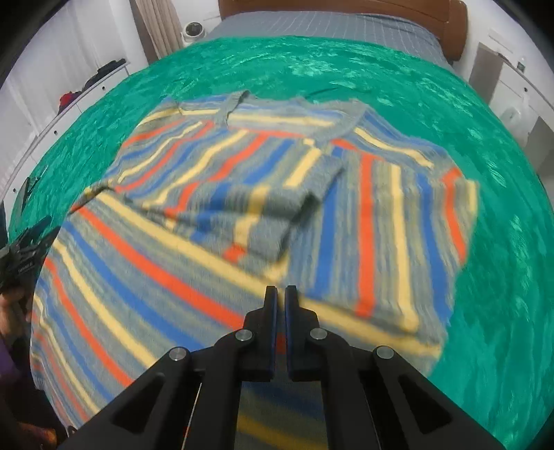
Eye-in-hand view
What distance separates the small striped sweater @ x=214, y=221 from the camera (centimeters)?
14.5 cm
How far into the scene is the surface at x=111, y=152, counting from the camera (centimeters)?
23.4 cm
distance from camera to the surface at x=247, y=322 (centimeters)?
8.9 cm
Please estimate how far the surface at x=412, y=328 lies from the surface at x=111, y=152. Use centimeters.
41.0 cm
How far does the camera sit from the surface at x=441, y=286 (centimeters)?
11.3 cm
